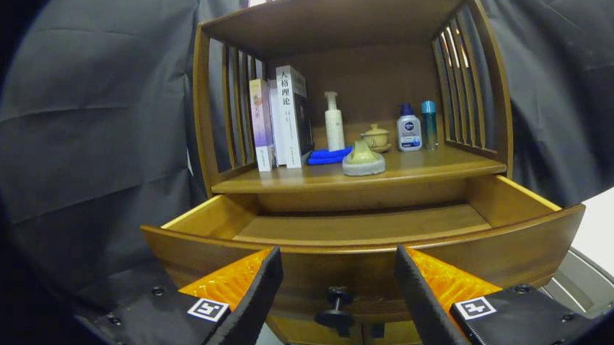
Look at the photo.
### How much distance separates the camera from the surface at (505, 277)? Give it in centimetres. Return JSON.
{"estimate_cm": 13.5}

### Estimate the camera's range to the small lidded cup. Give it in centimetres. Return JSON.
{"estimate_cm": 56.9}

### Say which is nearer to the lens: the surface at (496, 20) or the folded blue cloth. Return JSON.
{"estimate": "folded blue cloth"}

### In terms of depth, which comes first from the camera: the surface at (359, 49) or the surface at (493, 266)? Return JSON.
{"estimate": "surface at (493, 266)"}

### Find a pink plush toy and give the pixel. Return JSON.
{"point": null}

